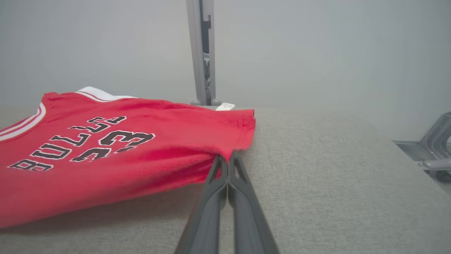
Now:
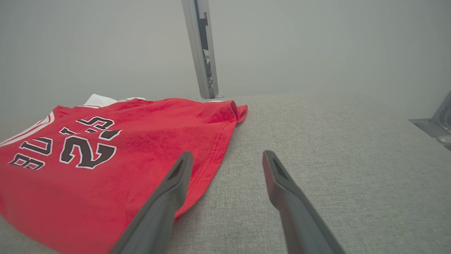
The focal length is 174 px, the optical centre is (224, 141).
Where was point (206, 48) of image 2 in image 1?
[207, 51]
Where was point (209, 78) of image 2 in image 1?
[207, 80]
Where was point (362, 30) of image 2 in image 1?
[363, 51]
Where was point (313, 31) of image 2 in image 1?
[315, 46]
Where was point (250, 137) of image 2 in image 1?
[245, 156]
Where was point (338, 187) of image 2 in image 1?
[330, 221]
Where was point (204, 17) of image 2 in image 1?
[208, 20]
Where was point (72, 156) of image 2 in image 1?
moved
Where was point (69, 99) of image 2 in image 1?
[58, 88]
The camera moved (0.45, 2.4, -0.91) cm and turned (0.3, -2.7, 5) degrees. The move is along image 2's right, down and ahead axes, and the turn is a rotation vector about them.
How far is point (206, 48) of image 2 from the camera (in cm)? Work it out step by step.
Match in image 1: (207, 51)
Lens distortion: small
Without the rotation = (207, 51) rotated by (-0.3, 2.7, -5) degrees = (208, 54)
Disparity in y = 54 - 48 = 6 px, too small to triangulate
Depth by eye ~ 56.5 cm
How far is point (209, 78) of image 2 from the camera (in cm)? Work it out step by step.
Match in image 1: (207, 80)
Lens distortion: small
Without the rotation = (207, 80) rotated by (-0.3, 2.7, -5) degrees = (210, 83)
Disparity in y = 83 - 78 = 5 px, too small to triangulate
Depth by eye ~ 62.8 cm
